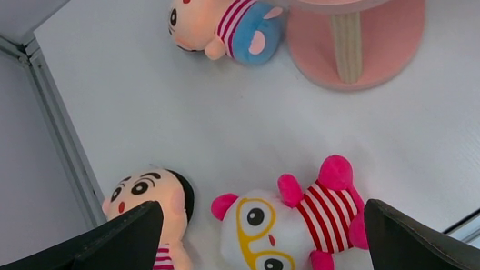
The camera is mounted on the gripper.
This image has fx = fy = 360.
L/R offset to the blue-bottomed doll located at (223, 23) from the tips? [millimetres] 54mm to the left, more or less.
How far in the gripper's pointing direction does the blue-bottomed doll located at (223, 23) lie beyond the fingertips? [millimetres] The blue-bottomed doll located at (223, 23) is 375mm ahead.
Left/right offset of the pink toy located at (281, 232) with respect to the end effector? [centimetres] Estimate: 2.1cm to the right.
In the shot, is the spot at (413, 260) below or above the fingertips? In the shot, the spot at (413, 260) is below the fingertips.
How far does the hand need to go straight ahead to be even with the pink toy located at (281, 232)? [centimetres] Around 10.7cm forward.
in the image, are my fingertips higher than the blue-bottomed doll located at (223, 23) No.
